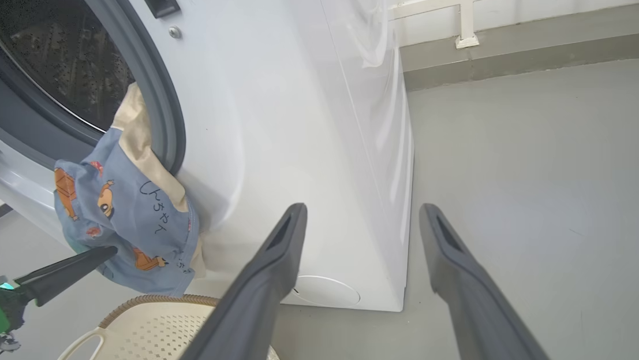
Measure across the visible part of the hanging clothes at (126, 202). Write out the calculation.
Real size ≈ 12.9 cm
Edge pixels: (63, 232), (177, 180)
Apparent size = √((177 − 63)² + (232 − 180)²) = 125 px
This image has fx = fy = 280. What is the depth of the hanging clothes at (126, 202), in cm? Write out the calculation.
Depth = focal length × real size / apparent size = 280 × 12.9 / 125 = 28.9 cm
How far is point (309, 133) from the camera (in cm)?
21.0
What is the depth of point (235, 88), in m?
0.196
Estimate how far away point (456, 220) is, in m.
0.527
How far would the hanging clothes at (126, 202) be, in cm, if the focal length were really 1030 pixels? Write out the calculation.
Depth = focal length × real size / apparent size = 1030 × 12.9 / 125 = 106.3 cm
